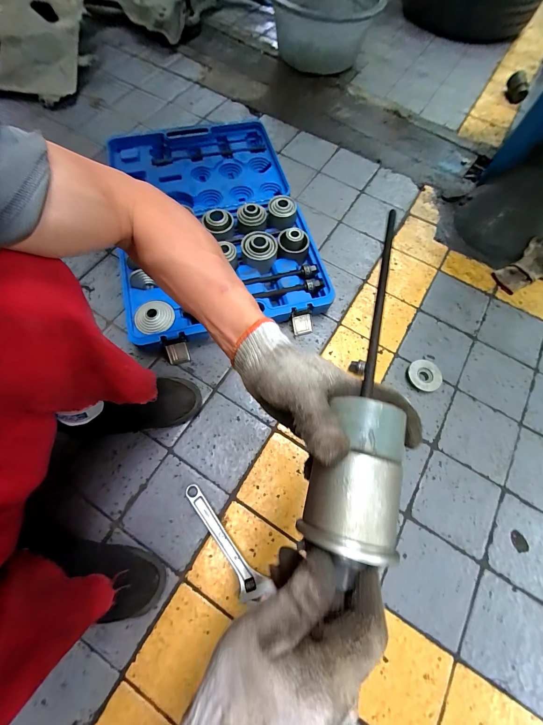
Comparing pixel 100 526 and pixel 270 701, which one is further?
pixel 100 526

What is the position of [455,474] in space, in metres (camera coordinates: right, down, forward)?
(0.379, 0.229, 0.582)

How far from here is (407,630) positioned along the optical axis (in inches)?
19.16

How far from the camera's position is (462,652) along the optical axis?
476 millimetres

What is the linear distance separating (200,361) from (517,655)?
30.87 inches

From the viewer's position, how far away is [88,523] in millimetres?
520

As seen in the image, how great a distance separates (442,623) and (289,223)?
2.925 feet

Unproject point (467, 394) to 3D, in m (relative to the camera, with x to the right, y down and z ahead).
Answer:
(0.449, 0.072, 0.648)

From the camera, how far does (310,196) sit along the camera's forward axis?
86.7cm

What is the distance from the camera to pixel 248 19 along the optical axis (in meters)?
1.167

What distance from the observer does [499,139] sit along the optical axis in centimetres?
100.6

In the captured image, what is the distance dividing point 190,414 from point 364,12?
138.6cm

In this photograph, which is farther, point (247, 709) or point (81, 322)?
point (81, 322)

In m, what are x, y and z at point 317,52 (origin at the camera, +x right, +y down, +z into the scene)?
(0.171, -1.137, 1.038)

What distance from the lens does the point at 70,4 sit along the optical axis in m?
1.024

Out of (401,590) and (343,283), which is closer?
(401,590)

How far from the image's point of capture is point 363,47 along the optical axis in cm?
107.8

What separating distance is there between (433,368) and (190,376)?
555mm

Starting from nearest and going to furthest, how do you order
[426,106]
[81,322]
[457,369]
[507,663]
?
1. [81,322]
2. [507,663]
3. [457,369]
4. [426,106]

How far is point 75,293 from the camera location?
0.259 meters

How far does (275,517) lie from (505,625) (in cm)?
43.1

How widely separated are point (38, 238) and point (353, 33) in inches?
54.83

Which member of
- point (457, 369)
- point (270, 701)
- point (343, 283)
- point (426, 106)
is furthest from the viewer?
point (426, 106)
